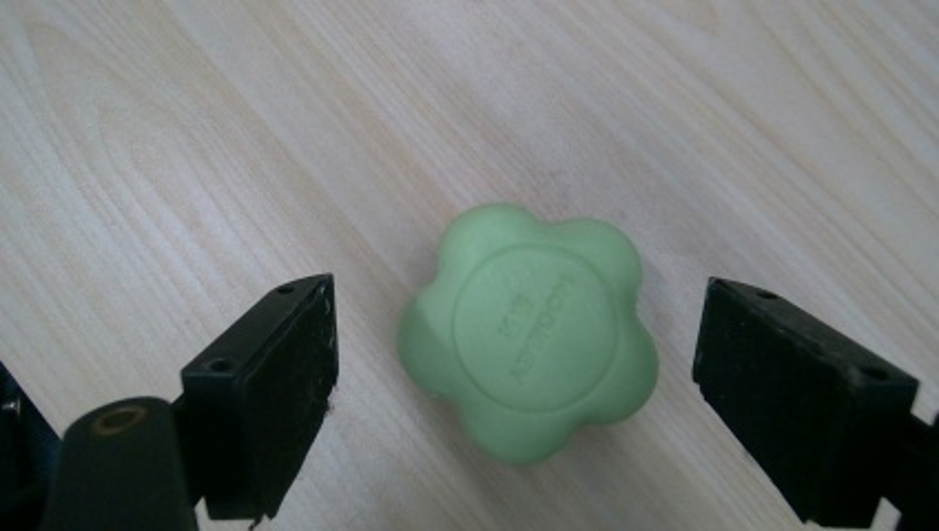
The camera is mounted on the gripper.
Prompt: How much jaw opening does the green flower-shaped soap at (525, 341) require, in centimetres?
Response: 6.1 cm.

